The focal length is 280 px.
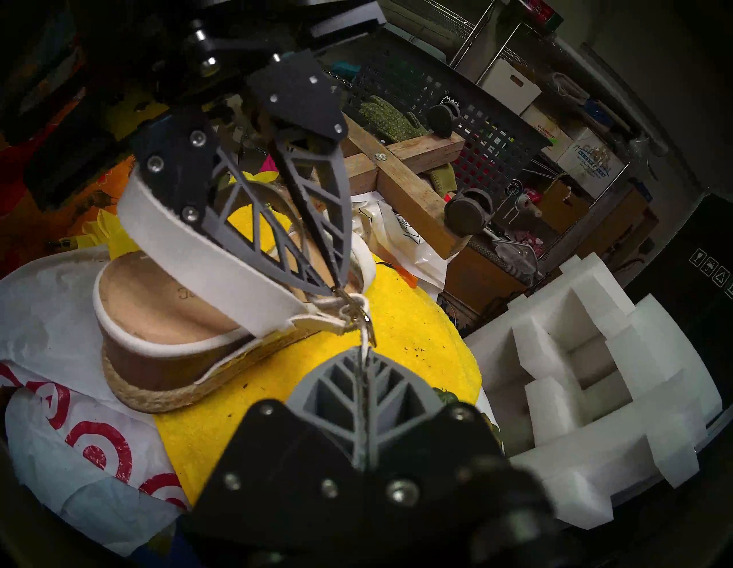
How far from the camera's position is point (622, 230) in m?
2.08

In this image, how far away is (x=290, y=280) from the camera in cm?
11.3

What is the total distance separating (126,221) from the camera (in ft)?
0.26

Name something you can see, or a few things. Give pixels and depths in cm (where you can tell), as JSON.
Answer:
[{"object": "thin white ankle strap", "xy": [364, 340]}, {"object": "shoe", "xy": [159, 308], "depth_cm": 9.5}, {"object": "yellow towel", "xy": [252, 386], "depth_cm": 17.1}]

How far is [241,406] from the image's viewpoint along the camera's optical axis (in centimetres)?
16.1

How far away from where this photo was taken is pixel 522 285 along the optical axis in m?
1.65

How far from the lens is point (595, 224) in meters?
2.15

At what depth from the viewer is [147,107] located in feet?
0.27

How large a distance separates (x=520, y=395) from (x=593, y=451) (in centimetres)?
57.0

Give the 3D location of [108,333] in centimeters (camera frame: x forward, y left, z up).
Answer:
(8.1, 8.7, -1.9)

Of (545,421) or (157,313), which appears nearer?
(157,313)

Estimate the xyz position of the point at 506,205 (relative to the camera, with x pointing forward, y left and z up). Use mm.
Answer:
(1923, -1036, 512)

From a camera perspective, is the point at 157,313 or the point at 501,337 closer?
the point at 157,313

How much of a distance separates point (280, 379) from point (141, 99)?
0.17 m

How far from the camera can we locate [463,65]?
6.022 feet

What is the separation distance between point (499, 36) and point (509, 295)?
6.018 ft

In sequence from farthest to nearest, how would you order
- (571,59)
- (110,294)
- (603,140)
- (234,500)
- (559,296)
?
(603,140) > (571,59) > (559,296) > (110,294) > (234,500)

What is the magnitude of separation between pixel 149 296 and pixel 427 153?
1.346ft
